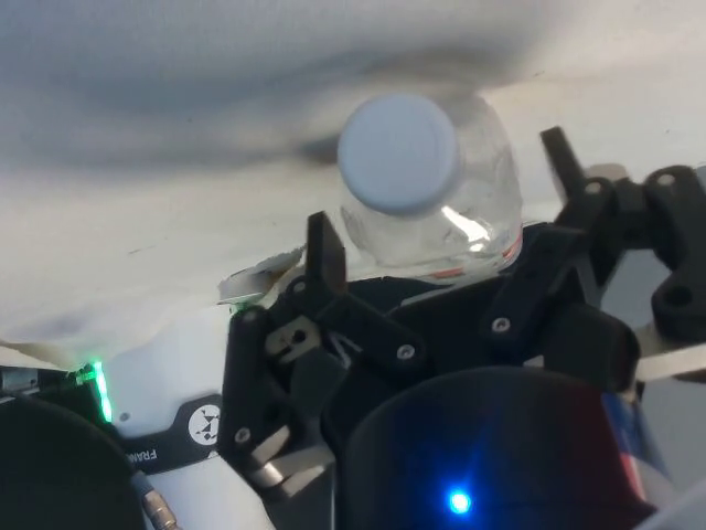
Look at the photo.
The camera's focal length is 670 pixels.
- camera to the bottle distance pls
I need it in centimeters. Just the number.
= 17.6
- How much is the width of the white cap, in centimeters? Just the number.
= 3.1
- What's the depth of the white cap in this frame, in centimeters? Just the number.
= 17.1
